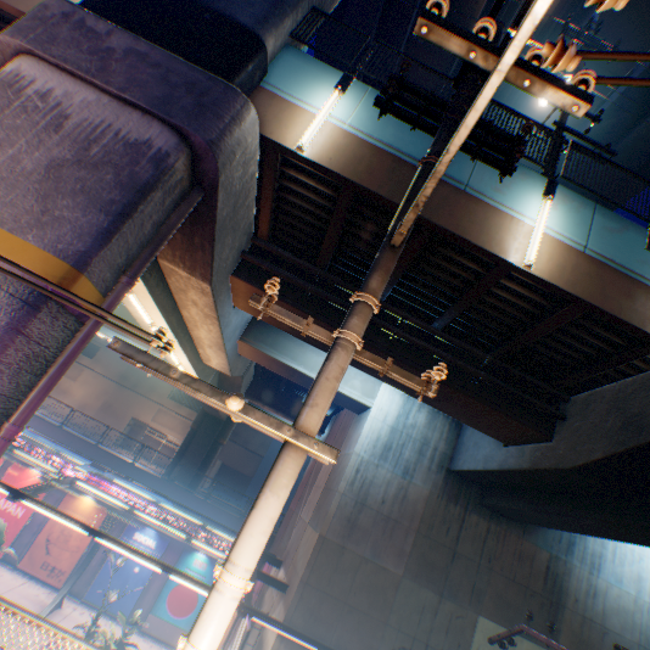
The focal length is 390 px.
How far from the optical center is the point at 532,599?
45.1 feet

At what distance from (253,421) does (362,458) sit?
12.6 meters

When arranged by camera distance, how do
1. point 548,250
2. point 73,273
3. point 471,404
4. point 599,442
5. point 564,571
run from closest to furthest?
point 73,273 < point 548,250 < point 599,442 < point 471,404 < point 564,571

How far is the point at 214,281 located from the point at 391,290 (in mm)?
4391

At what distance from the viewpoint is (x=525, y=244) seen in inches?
312

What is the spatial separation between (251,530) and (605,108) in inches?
895

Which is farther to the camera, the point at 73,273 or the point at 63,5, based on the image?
the point at 63,5

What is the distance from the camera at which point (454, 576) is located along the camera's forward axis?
44.6 ft

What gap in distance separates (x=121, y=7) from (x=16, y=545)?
2645 cm

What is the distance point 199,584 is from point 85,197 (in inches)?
409

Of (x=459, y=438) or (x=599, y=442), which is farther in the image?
(x=459, y=438)

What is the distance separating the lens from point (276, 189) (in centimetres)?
930

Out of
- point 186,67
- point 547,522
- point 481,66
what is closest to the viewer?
point 481,66

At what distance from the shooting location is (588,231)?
8.28m

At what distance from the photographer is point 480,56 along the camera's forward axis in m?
2.15

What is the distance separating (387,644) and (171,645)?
49.3ft

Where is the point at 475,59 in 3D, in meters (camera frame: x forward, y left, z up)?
(2.17, -0.83, 1.46)

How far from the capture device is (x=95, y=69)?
6.54 metres

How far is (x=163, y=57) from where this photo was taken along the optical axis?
22.6ft

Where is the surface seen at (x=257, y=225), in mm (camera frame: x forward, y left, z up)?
(10858, 1866, 2737)

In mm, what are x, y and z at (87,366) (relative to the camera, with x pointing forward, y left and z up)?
(44690, 27224, -4851)

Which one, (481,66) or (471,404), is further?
(471,404)

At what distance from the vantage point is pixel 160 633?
2092 centimetres
